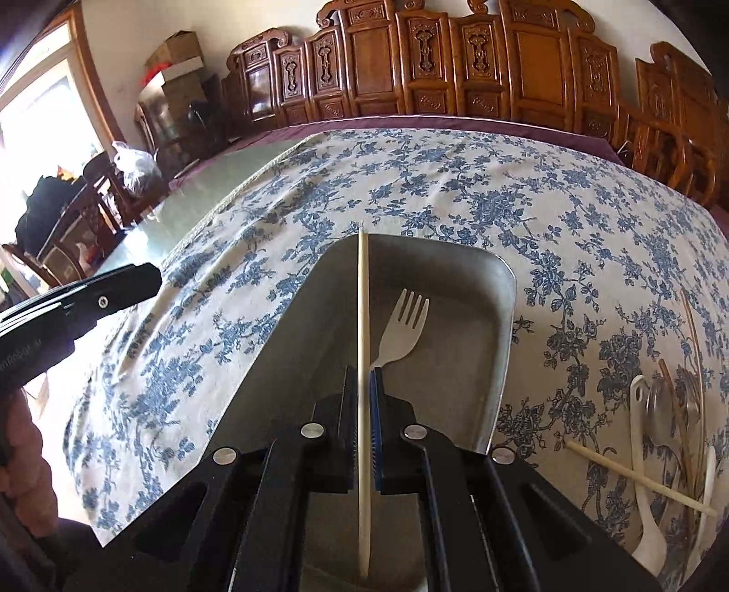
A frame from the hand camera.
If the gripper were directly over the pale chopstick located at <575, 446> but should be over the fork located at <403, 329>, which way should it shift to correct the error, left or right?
Left.
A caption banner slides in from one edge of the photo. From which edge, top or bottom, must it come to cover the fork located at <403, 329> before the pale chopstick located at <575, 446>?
Top.
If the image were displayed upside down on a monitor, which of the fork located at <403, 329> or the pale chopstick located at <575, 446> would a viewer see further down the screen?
The fork.
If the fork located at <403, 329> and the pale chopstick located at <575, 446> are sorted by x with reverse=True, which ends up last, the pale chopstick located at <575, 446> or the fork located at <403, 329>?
The fork.
